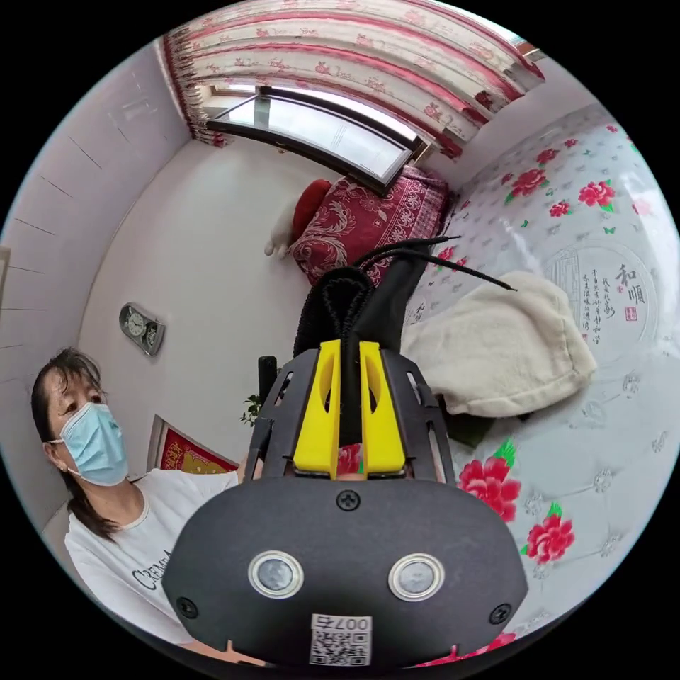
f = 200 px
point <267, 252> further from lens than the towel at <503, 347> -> Yes.
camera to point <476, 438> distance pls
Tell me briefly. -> 29.2 centimeters from the camera.
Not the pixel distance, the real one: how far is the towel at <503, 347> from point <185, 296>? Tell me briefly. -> About 151.9 centimeters apart.
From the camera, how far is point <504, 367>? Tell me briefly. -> Approximately 25.4 centimeters.
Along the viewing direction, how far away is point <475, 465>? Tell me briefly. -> Roughly 27.2 centimeters from the viewpoint.
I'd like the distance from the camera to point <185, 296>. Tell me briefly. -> Somewhere near 102.2 centimeters.
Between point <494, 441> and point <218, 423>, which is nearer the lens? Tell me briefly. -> point <494, 441>
